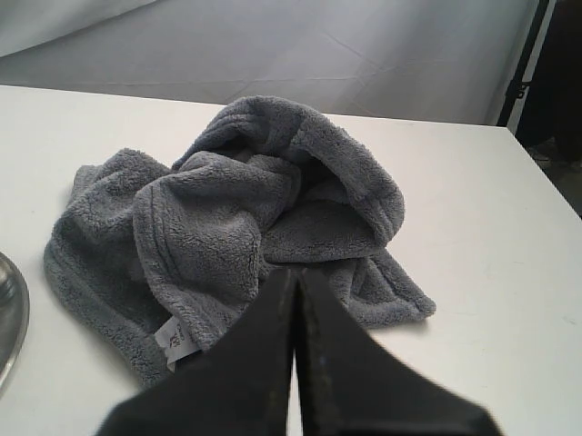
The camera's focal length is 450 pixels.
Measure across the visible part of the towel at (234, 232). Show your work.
Real span: about 28.3 cm
Opposite edges: (47, 277), (400, 193)
Span in the image = sqrt((400 - 47)^2 + (277 - 193)^2) = 363 px
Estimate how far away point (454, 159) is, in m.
0.589
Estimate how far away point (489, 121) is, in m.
1.171
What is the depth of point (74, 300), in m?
0.337
